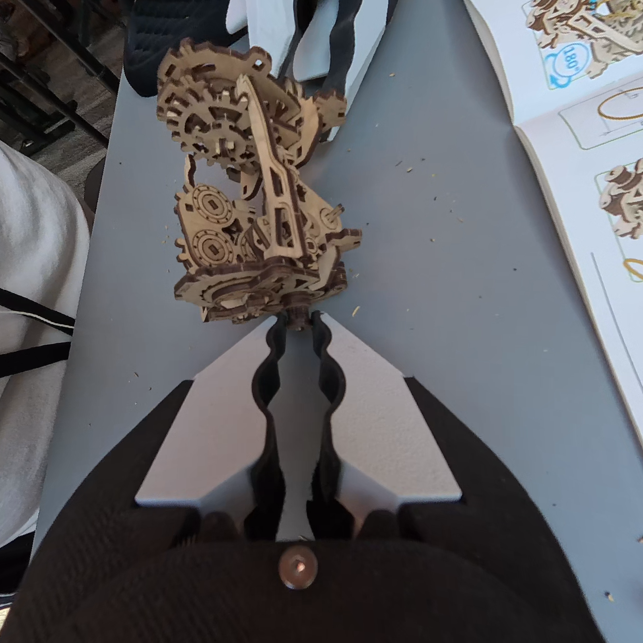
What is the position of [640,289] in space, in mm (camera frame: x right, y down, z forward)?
(105, -10, 114)

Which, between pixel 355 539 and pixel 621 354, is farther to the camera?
pixel 621 354

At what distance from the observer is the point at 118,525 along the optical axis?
5.5 cm

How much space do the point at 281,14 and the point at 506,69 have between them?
3.81 inches

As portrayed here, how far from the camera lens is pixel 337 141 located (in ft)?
0.628

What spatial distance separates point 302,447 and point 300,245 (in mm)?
91

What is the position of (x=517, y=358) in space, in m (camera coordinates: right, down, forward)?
(0.073, 0.015, 0.125)

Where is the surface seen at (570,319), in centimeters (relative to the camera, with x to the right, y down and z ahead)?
(8.9, 0.0, 12.2)

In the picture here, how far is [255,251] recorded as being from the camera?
0.421ft

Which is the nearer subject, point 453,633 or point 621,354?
point 453,633

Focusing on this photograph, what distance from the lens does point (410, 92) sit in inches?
7.14

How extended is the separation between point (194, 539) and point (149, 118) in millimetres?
337

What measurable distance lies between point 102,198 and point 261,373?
0.279 metres

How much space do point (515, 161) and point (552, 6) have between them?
61 millimetres

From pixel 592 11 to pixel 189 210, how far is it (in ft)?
0.577

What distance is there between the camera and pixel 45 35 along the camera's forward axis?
244.8 centimetres

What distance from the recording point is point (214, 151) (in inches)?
5.18

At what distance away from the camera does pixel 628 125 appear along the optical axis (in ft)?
0.419

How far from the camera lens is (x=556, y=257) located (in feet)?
0.429

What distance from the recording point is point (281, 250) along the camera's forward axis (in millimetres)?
107
